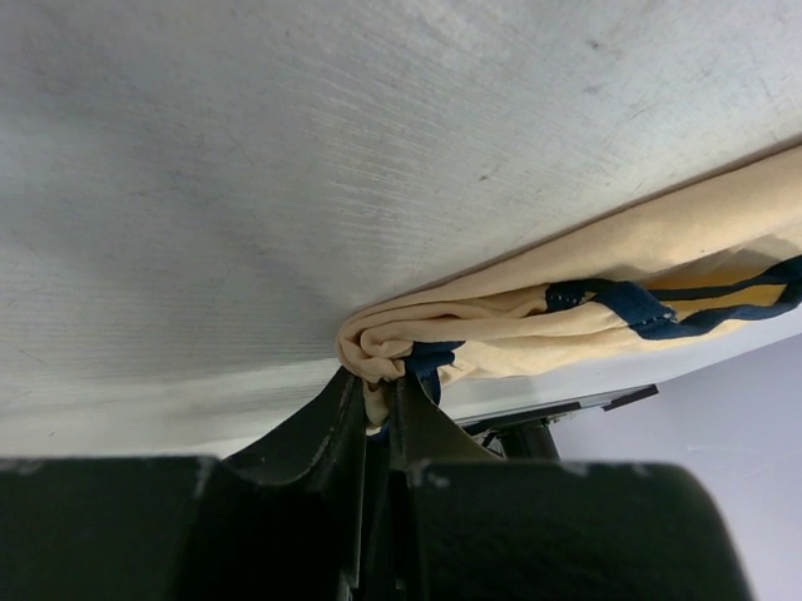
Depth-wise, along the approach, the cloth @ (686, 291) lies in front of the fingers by 11 millimetres.
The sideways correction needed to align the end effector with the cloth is 86 millimetres right.
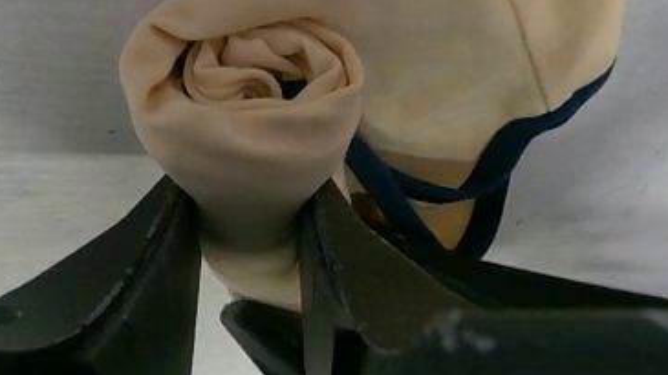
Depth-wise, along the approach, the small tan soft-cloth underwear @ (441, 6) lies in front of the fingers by 16 millimetres.
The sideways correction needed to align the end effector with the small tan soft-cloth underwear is 35 millimetres right.
